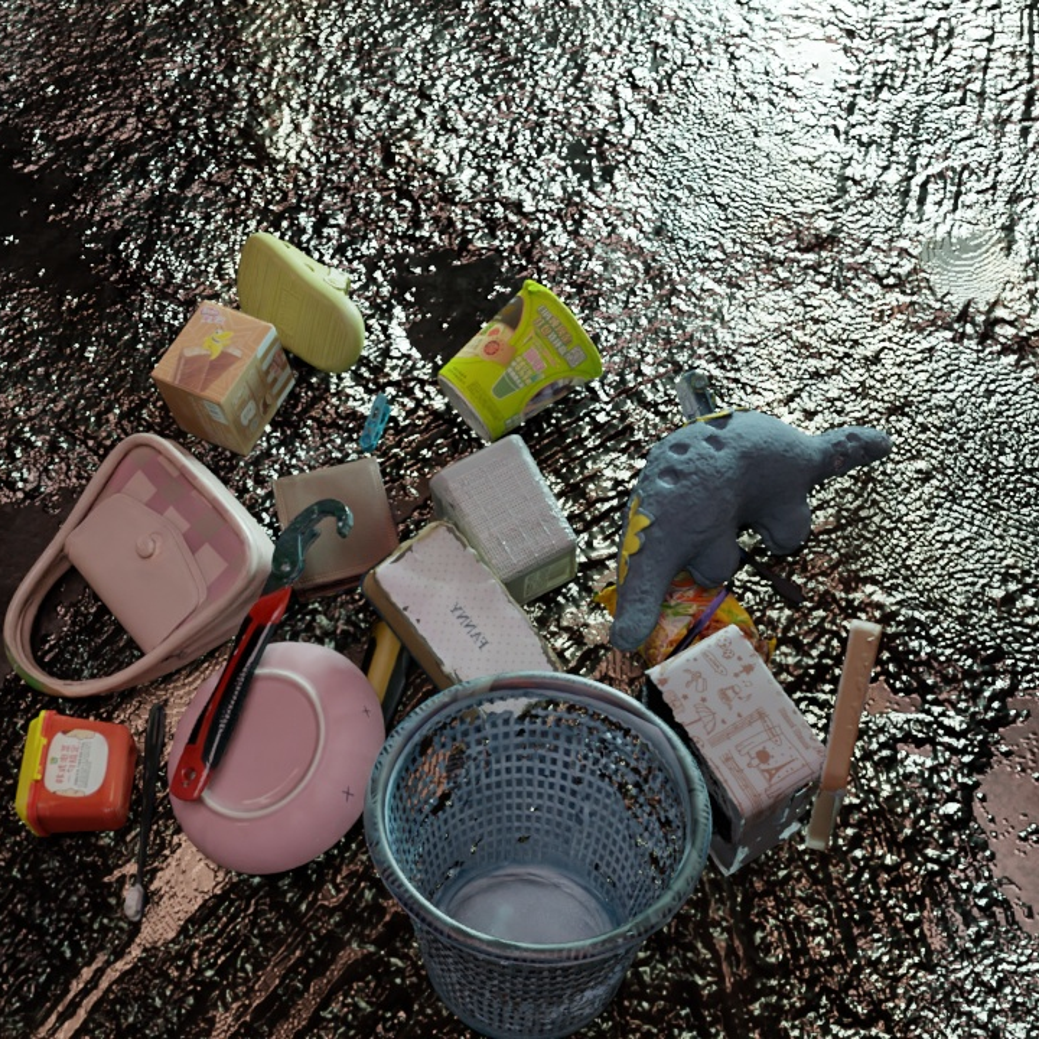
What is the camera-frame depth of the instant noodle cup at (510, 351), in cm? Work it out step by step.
Edges: (460, 416), (574, 314)
True size across the view ≈ 13.9 cm
Size in the image = √((574 − 460)² + (416 − 314)²) = 153 px
Focal length ≈ 1320 px
Distance = focal length × true size / size in the image = 1320 × 13.9 / 153 = 119.9 cm
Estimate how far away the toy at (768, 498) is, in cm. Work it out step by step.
Edges: (612, 613), (890, 439)
True size across the view ≈ 27.5 cm
Size in the image = √((890 − 612)² + (613 − 439)²) = 328 px
Distance = focal length × true size / size in the image = 1320 × 27.5 / 328 = 110.7 cm
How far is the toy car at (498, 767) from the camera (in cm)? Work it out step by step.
Edges: (445, 772), (568, 763)
True size across the view ≈ 9.9 cm
Size in the image = √((568 − 445)² + (772 − 763)²) = 123 px
Distance = focal length × true size / size in the image = 1320 × 9.9 / 123 = 106.2 cm
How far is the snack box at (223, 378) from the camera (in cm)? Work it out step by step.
Edges: (260, 320), (188, 432)
True size across the view ≈ 12.4 cm
Size in the image = √((260 − 188)² + (432 − 320)²) = 133 px
Distance = focal length × true size / size in the image = 1320 × 12.4 / 133 = 123.1 cm
